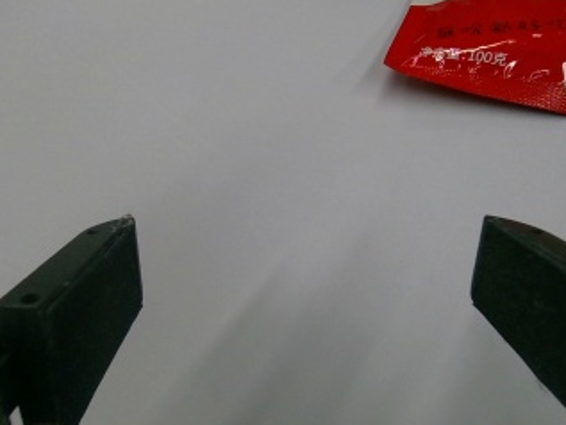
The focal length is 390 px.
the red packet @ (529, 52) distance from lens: 6.9 inches
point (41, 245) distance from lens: 6.5 inches
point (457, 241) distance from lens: 5.9 inches
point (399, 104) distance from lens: 7.4 inches
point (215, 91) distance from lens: 8.1 inches
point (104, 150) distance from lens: 7.6 inches
